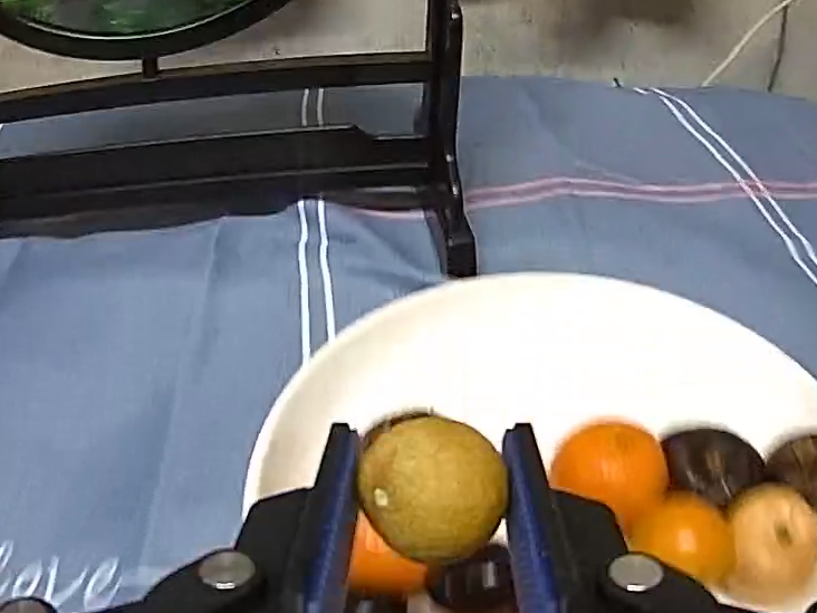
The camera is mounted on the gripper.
From the camera's viewpoint, does the yellow-green round fruit located at [429, 491] sit closer or farther than the white plate located at [540, 341]? closer
Estimate the width of the yellow-green round fruit located at [429, 491]: is it below 4 cm? yes
left or right: which way should the white plate located at [540, 341] move to be centred horizontally in the shot? left
